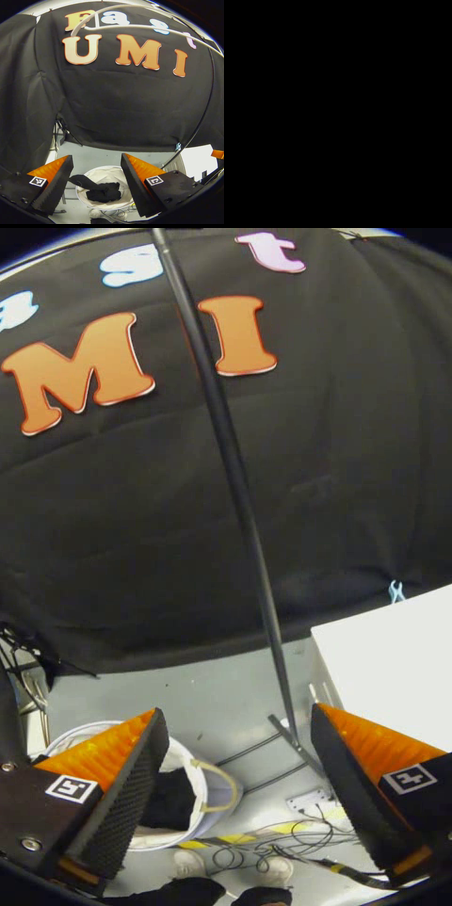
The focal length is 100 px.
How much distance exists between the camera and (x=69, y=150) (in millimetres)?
868

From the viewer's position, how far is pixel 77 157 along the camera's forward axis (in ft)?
2.671

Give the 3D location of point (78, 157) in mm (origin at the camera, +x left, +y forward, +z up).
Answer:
(301, 821, -499)

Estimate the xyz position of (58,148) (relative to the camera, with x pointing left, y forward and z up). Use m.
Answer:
(0.532, 0.842, -0.429)

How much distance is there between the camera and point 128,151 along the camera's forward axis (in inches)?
42.77

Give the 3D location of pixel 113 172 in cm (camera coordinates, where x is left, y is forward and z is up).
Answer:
(-2.9, 54.6, -44.4)

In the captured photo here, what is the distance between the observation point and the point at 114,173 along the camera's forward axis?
0.545 m

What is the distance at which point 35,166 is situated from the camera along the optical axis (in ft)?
1.714

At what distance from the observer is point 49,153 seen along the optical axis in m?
0.747

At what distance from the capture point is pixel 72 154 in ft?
2.744

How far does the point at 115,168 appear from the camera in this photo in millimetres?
542

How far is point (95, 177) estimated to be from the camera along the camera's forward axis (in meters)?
0.496
